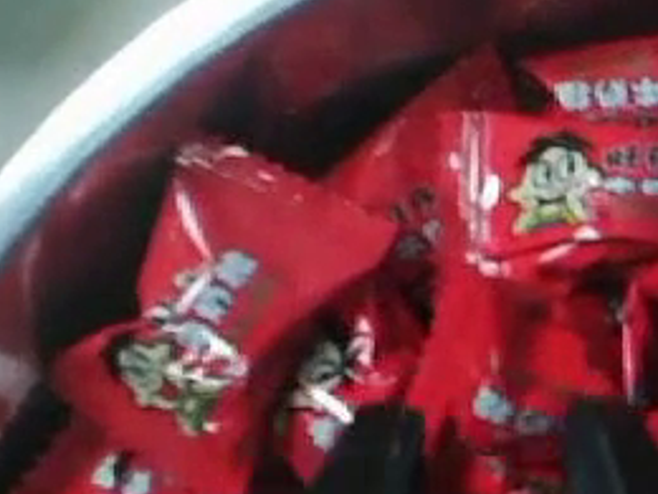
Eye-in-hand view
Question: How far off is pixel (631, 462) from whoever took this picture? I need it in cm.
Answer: Somewhere near 10.2 centimeters.

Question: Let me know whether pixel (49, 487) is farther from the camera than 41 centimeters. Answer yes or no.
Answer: no

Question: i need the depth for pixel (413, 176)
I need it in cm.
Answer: It's 17.0 centimeters away.

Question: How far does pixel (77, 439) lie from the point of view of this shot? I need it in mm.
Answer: Close to 178 millimeters.

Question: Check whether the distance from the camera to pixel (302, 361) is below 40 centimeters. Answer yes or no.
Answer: yes

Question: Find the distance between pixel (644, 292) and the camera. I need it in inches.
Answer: Roughly 5.7 inches from the viewpoint.

